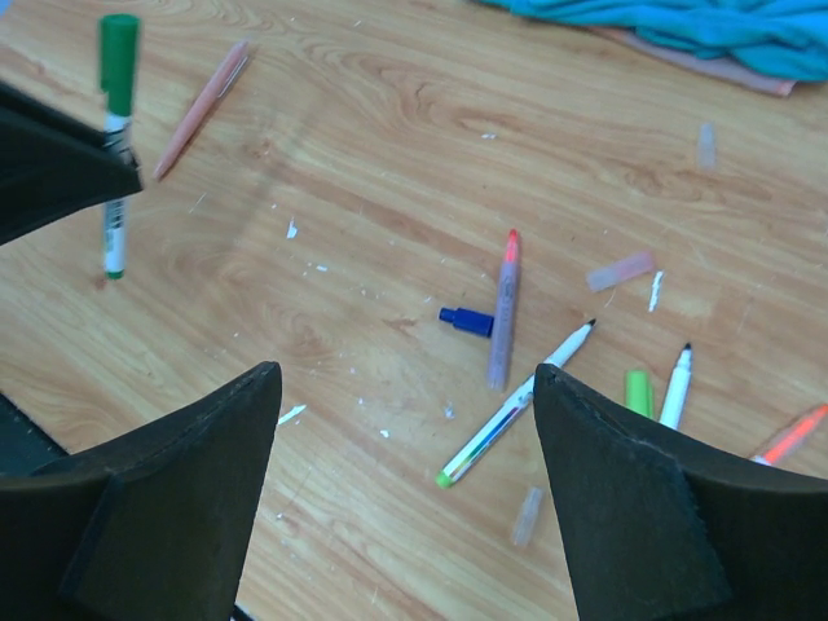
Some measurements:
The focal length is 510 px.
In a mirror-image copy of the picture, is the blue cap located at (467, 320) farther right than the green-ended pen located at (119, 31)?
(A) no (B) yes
A
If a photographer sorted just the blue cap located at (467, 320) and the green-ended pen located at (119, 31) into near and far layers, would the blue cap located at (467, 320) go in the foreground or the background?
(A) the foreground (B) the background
B
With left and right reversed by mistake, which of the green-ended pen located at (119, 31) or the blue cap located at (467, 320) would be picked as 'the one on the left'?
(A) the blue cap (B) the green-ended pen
A
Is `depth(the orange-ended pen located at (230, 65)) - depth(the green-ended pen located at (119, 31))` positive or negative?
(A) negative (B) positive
B
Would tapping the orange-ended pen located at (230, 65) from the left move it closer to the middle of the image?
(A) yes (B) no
A
